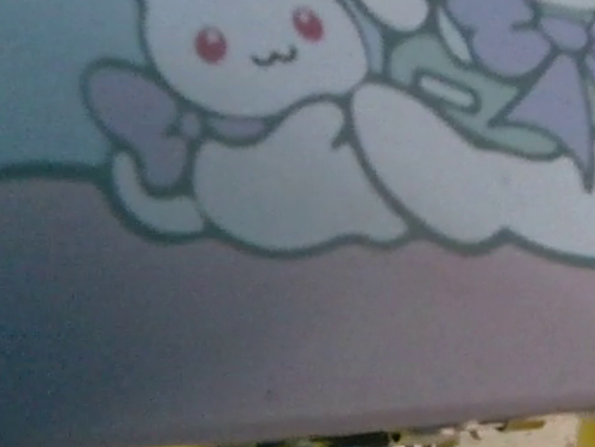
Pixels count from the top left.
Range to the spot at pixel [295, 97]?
The camera is 4.1 cm from the spot at pixel [295, 97].
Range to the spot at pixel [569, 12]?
The camera is 5.0 cm from the spot at pixel [569, 12].
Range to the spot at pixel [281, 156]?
The camera is 4.0 cm from the spot at pixel [281, 156].
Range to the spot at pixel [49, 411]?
The camera is 3.4 cm from the spot at pixel [49, 411].
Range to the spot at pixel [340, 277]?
The camera is 3.9 cm from the spot at pixel [340, 277].
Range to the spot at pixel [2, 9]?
The camera is 3.6 cm from the spot at pixel [2, 9].
